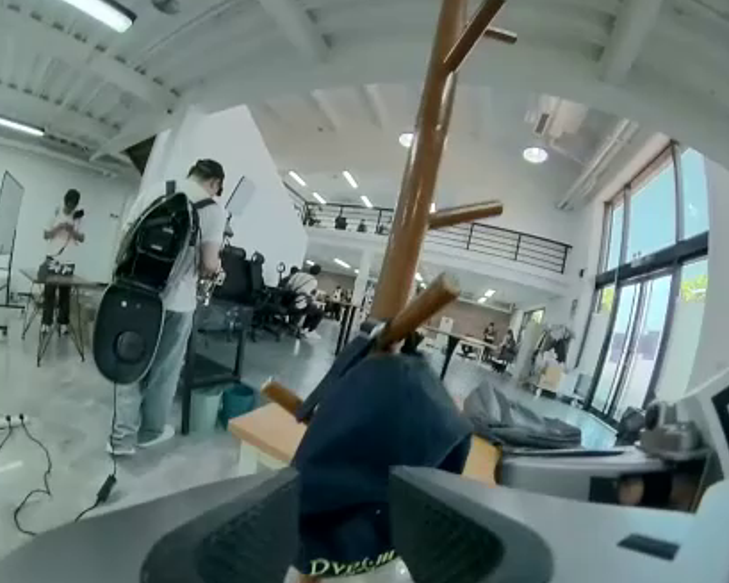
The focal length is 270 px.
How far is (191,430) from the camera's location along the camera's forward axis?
146.9 cm

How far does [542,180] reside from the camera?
5898 mm

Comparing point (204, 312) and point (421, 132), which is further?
point (204, 312)

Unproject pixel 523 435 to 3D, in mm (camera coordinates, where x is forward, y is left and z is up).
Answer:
(804, -579, -495)

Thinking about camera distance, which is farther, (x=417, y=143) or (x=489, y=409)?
(x=489, y=409)

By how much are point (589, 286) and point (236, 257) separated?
21.479ft

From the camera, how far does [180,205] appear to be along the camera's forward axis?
1082 mm

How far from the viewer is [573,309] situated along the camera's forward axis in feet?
16.71

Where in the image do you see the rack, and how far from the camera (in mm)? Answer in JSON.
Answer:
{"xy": [430, 143], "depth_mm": 234}

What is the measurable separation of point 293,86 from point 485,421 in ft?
8.60

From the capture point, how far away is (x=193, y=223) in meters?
1.14

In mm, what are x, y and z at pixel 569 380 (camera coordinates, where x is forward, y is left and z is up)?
(4218, -3869, -1527)

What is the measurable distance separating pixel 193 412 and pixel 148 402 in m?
0.36

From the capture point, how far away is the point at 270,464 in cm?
45.5

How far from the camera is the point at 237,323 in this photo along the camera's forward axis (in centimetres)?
172.9

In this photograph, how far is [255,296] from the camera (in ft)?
11.57

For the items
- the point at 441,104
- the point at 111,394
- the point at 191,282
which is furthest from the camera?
the point at 111,394

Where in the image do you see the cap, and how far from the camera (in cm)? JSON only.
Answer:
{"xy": [373, 435], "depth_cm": 13.9}

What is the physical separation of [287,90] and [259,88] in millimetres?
294
